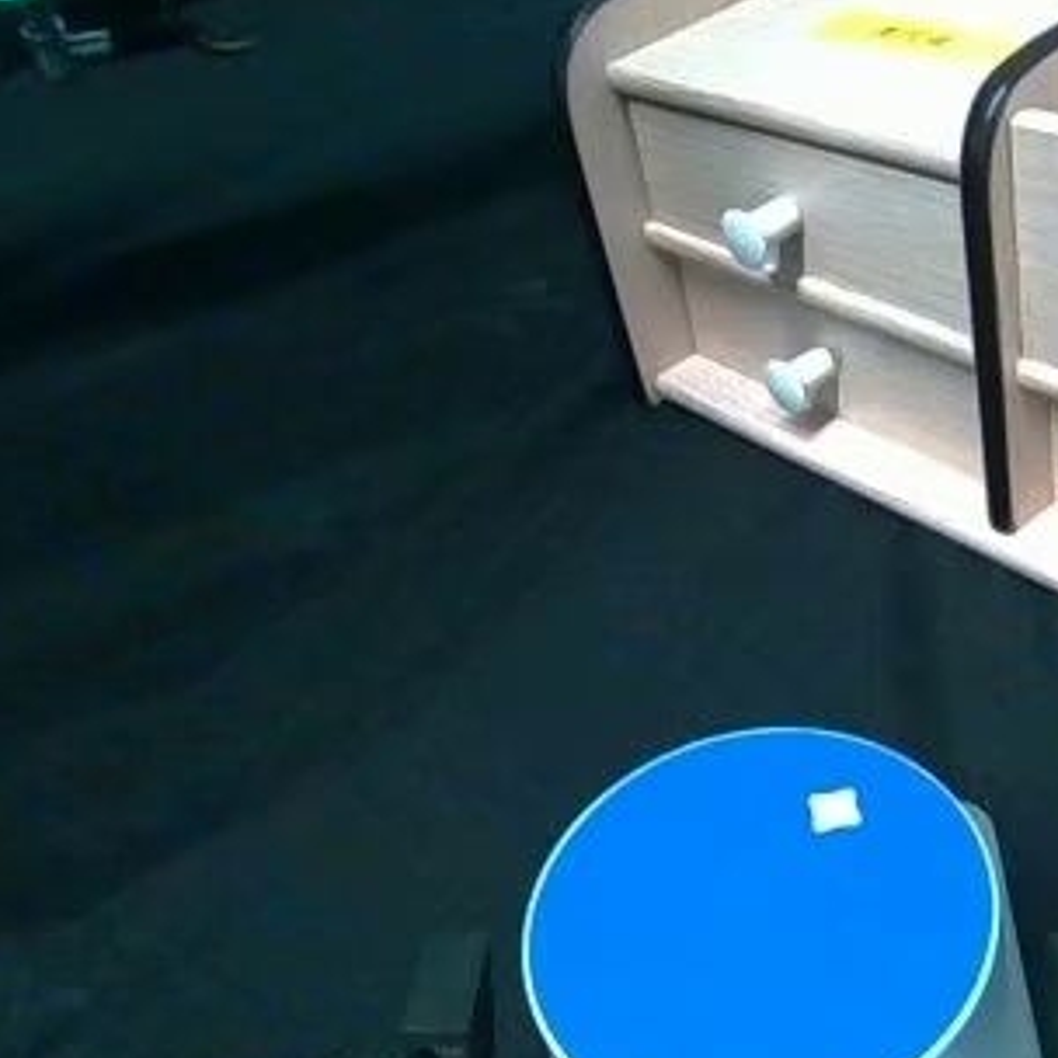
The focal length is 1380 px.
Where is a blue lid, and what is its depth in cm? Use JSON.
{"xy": [739, 969], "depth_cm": 14.8}
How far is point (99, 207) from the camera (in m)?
0.54
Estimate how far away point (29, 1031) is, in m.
0.23
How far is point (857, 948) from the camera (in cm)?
14.7
